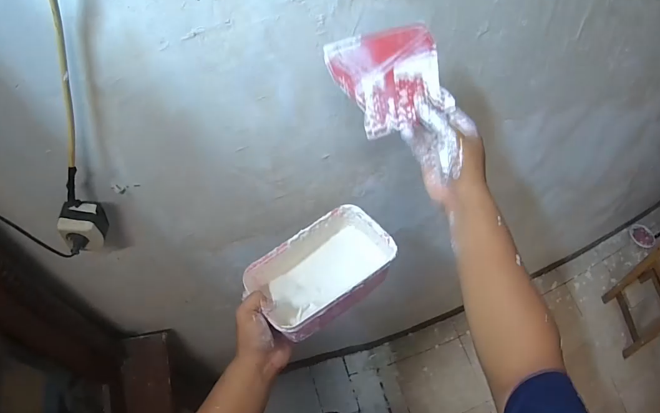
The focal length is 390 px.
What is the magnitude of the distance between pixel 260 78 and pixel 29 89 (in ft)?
0.975

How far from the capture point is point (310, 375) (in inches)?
56.38

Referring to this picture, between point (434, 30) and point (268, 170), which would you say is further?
point (268, 170)

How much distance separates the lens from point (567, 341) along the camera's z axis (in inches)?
59.26

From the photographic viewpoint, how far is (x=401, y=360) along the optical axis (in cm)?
148.1

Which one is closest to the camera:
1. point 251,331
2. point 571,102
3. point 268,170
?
point 251,331

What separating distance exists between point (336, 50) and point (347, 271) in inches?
11.65

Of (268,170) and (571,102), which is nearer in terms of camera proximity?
(268,170)

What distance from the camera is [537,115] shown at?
0.715 m

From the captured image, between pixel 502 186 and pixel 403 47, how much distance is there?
1.783 ft

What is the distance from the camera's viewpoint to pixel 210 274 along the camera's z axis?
2.459 feet

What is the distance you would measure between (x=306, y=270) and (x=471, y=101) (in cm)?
39.4

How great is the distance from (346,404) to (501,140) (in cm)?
113.4

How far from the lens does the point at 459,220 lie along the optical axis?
39.0cm

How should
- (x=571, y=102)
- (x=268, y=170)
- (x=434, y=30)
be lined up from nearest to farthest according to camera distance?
(x=434, y=30), (x=268, y=170), (x=571, y=102)

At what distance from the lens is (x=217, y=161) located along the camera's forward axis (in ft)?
1.785

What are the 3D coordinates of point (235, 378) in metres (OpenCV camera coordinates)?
(-0.106, 0.204, 0.411)

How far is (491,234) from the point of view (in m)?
0.371

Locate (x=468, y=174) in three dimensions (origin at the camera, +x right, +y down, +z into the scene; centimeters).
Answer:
(14.3, -3.2, 37.6)

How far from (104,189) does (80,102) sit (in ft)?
0.505

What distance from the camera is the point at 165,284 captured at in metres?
0.746

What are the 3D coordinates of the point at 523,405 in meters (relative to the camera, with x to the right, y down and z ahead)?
(0.196, 0.190, 0.305)
